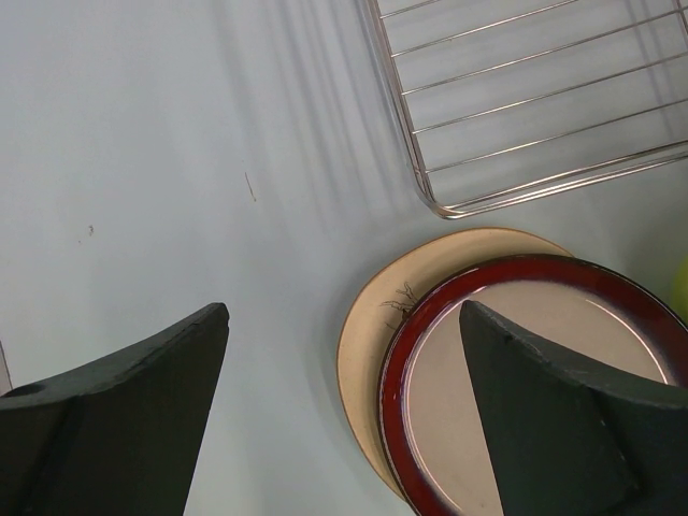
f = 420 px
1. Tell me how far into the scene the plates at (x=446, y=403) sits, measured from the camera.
Depth: 29.3 cm.
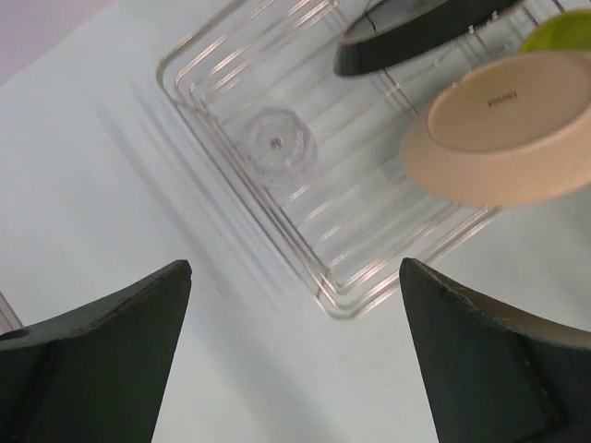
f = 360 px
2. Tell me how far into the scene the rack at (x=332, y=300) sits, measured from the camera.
Depth: 44.1 cm.
